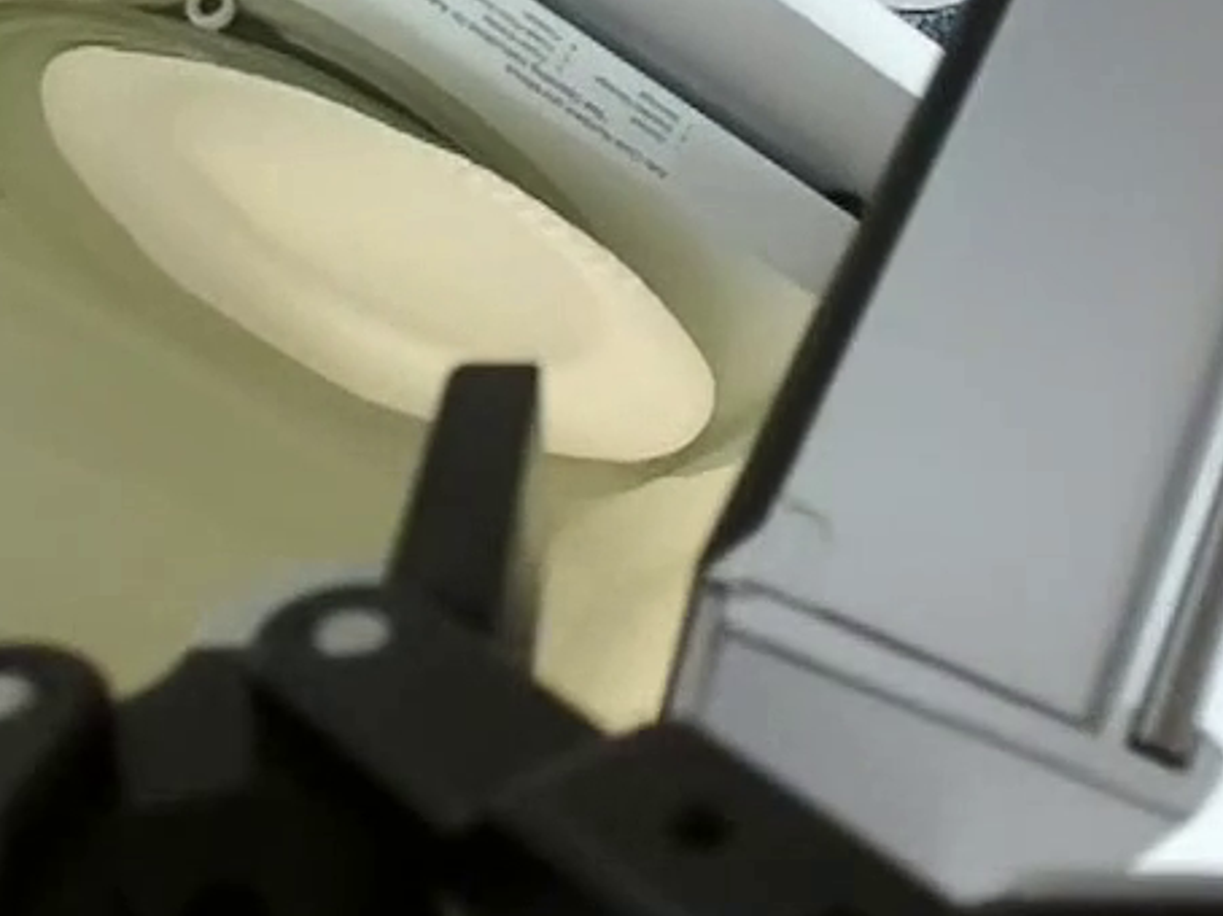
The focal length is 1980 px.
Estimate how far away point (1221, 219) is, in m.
0.150
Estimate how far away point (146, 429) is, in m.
0.787
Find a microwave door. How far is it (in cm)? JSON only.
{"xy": [1062, 289], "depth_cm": 14.6}
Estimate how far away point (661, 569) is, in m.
0.690
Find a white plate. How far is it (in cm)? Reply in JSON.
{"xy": [356, 235], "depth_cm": 62.9}
